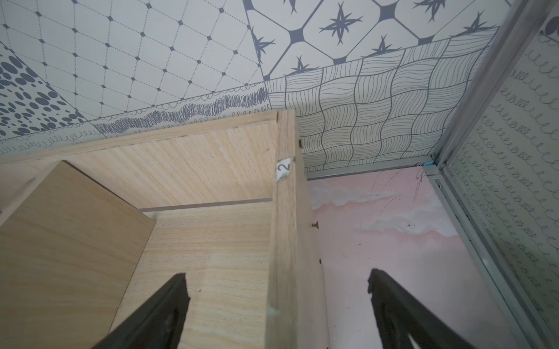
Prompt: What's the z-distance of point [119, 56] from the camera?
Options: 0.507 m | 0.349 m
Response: 0.349 m

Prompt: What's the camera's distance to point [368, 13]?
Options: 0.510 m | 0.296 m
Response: 0.296 m

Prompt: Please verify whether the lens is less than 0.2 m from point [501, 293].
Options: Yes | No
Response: No

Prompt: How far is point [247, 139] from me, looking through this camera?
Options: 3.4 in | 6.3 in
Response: 6.3 in

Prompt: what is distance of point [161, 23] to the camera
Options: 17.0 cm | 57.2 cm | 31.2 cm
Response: 31.2 cm

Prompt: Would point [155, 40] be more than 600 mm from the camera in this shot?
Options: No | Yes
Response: No

